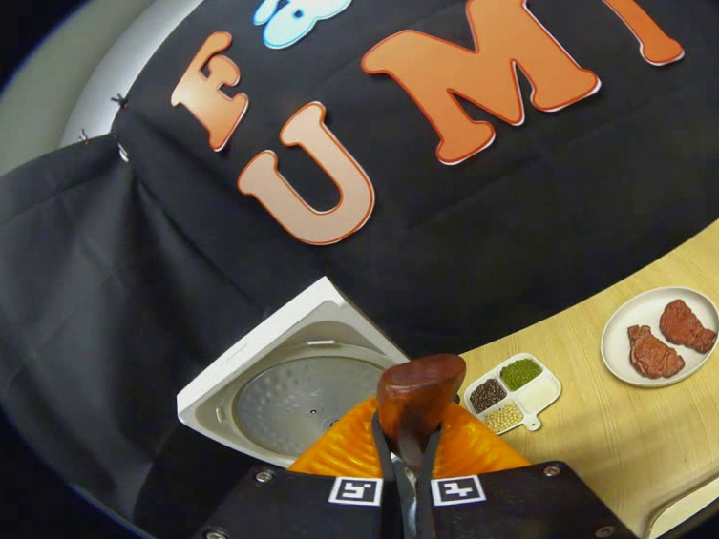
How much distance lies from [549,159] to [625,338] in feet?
1.304

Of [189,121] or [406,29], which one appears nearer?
[406,29]

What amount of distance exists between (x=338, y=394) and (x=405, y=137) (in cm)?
51.0

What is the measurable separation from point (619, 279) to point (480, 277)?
35.0cm

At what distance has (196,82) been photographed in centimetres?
58.7

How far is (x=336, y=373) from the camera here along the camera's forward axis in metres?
0.320

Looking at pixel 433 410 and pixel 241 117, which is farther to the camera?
pixel 241 117

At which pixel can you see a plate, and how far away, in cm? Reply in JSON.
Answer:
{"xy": [660, 322], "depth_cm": 30.2}

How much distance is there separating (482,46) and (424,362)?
592 millimetres

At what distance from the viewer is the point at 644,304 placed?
1.161ft

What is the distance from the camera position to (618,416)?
0.259 m

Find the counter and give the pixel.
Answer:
(706, 424)

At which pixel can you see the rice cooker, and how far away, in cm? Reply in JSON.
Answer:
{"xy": [295, 385], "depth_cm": 31.2}

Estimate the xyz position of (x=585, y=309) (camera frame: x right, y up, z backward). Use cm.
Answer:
(45.0, -9.9, -48.9)

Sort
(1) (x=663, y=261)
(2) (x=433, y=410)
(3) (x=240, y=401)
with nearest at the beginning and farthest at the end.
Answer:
1. (2) (x=433, y=410)
2. (3) (x=240, y=401)
3. (1) (x=663, y=261)

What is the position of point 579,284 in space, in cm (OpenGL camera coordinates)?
(49.9, -4.6, -57.0)

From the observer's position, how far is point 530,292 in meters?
0.630

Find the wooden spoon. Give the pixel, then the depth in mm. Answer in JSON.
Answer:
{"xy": [414, 400], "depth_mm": 92}

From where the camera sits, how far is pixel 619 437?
23.0cm

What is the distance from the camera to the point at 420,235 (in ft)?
2.133

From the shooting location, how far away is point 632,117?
0.331m
